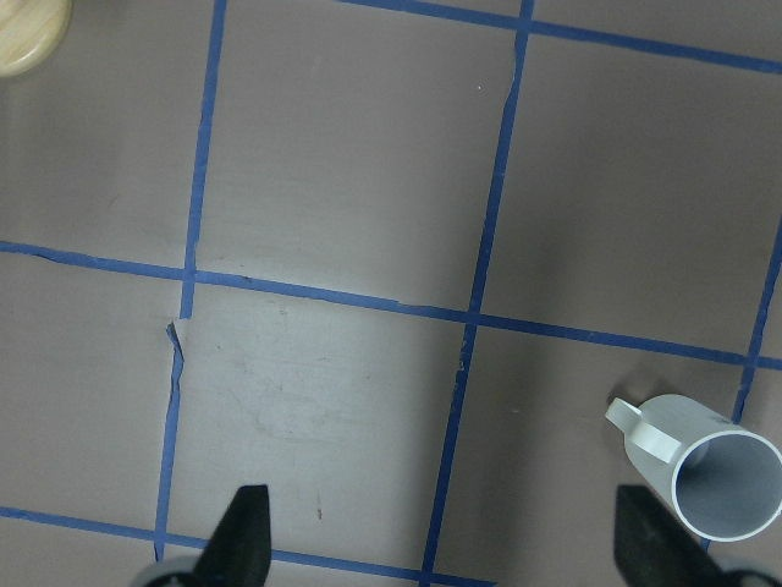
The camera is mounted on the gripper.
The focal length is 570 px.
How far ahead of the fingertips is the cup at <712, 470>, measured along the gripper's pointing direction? About 0.297m, forward only.
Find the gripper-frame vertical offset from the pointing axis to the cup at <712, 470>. It's 0.121m down.
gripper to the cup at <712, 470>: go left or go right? Right, no doubt.
